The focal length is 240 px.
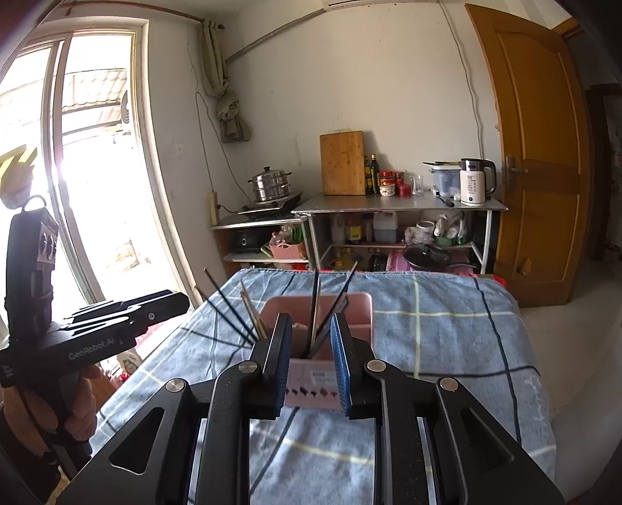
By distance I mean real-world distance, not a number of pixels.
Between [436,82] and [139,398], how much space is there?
1.981 m

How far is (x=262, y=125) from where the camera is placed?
5.318 feet

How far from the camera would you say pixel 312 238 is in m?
1.401

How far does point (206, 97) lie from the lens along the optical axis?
134.6cm

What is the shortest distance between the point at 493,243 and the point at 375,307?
3.718 feet

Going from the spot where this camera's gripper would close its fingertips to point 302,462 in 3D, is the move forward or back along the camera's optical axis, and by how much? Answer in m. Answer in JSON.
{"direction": "forward", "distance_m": 0.094}

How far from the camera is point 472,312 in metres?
0.401

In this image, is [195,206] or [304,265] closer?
[195,206]

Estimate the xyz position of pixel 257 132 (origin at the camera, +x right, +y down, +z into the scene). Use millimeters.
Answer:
(-411, -1007, 1658)

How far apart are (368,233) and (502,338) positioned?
4.344 feet

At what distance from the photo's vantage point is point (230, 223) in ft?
4.978

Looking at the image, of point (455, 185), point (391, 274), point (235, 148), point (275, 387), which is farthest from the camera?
point (235, 148)

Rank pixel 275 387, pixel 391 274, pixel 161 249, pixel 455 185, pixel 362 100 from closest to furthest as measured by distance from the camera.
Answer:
1. pixel 275 387
2. pixel 391 274
3. pixel 455 185
4. pixel 362 100
5. pixel 161 249

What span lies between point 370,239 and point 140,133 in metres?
1.691

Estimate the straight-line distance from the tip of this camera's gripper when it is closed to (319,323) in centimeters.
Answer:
18.7

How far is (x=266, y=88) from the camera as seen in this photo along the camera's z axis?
57.82 inches

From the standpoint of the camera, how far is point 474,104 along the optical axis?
1.025m

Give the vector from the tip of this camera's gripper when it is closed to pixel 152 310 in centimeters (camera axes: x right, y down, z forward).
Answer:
(-11.4, -0.1, 1.3)

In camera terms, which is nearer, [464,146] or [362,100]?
[464,146]

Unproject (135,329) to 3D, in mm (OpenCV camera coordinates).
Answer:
(-108, 42, 115)

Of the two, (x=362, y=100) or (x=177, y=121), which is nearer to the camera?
(x=177, y=121)

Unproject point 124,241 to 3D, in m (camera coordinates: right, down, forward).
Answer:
(-3.117, -0.335, 3.154)

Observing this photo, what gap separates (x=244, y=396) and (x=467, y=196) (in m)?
1.274

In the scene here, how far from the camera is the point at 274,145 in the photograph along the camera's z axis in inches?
65.75

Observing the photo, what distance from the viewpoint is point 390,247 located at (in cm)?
151.7

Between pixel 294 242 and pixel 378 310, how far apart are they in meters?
1.025

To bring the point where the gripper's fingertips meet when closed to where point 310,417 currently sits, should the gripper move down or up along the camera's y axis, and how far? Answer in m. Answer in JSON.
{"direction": "down", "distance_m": 0.186}
